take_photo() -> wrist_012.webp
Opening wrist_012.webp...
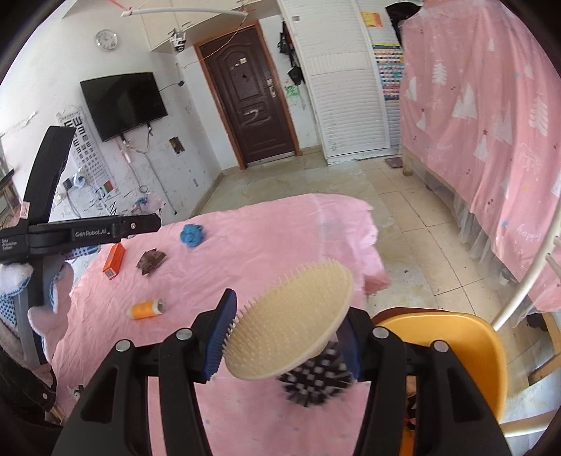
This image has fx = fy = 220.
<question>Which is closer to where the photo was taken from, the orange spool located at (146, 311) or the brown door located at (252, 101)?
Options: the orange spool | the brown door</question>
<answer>the orange spool</answer>
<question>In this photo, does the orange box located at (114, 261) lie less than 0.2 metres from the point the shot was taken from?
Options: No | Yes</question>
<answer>No</answer>
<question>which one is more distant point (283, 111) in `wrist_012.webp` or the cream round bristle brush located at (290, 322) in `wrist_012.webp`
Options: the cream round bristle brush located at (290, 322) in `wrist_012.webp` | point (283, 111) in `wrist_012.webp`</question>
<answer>point (283, 111) in `wrist_012.webp`</answer>
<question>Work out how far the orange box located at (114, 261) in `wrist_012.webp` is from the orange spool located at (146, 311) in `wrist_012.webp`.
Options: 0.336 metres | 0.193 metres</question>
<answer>0.193 metres</answer>
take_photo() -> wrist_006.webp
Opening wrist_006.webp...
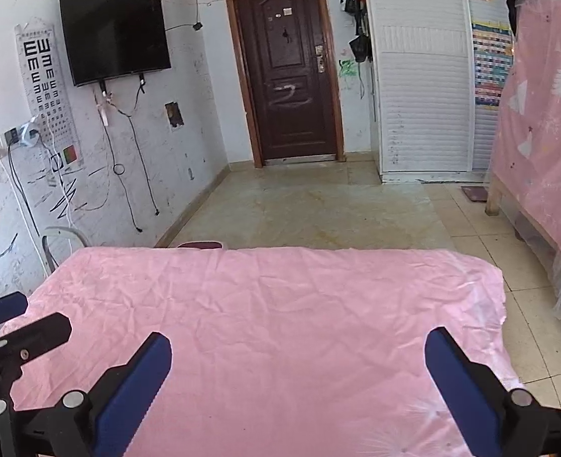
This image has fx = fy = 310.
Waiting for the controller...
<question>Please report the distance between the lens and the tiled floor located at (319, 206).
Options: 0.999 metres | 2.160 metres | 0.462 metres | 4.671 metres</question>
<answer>2.160 metres</answer>
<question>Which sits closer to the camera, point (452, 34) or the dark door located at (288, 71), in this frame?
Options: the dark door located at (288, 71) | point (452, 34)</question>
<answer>point (452, 34)</answer>
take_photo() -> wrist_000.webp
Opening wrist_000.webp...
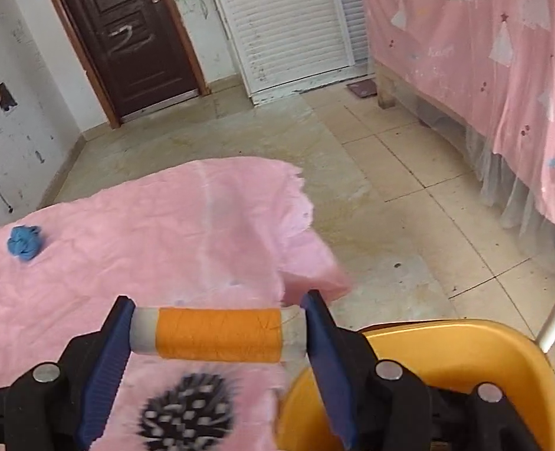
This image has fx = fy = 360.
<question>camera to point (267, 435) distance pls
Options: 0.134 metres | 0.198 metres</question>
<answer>0.134 metres</answer>
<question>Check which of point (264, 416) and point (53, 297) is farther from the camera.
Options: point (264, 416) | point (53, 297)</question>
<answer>point (53, 297)</answer>
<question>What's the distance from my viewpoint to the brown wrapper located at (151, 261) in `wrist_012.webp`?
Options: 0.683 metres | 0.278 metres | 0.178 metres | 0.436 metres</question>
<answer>0.278 metres</answer>
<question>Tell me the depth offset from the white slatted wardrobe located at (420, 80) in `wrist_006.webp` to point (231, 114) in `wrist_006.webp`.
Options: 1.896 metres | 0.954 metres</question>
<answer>0.954 metres</answer>
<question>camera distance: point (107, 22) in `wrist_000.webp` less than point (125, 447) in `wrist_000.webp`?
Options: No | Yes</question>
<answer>No</answer>
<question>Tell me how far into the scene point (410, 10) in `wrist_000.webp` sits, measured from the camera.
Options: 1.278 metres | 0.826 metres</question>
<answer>1.278 metres</answer>
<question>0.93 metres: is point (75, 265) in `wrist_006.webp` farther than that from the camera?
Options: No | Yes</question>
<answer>No</answer>
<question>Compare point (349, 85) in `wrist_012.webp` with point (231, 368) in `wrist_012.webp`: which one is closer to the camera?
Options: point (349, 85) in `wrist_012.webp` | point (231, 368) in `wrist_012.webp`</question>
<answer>point (231, 368) in `wrist_012.webp`</answer>
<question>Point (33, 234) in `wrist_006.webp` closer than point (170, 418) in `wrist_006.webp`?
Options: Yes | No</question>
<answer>No</answer>
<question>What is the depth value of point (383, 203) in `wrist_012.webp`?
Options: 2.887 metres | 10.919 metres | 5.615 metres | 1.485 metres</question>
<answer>1.485 metres</answer>
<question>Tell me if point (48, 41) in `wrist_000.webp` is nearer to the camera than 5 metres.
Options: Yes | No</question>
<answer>Yes</answer>
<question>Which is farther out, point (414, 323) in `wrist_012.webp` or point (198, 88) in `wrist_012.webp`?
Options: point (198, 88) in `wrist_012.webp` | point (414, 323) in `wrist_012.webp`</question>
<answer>point (198, 88) in `wrist_012.webp`</answer>
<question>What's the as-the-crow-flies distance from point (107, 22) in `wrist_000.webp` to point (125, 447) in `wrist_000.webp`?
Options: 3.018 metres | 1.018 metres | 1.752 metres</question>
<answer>3.018 metres</answer>
